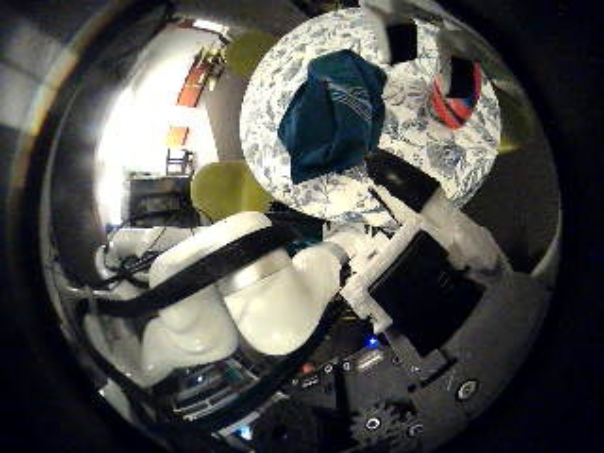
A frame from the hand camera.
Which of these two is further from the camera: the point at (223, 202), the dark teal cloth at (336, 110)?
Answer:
the point at (223, 202)
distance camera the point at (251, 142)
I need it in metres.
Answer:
0.501 metres, roughly.
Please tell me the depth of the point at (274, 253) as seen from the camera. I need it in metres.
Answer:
0.149 metres, roughly.
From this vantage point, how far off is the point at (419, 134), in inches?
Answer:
It's roughly 8.0 inches from the lens.
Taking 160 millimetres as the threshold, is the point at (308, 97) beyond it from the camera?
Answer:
Yes
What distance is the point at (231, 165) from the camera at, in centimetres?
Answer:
Maybe 100.1 centimetres.
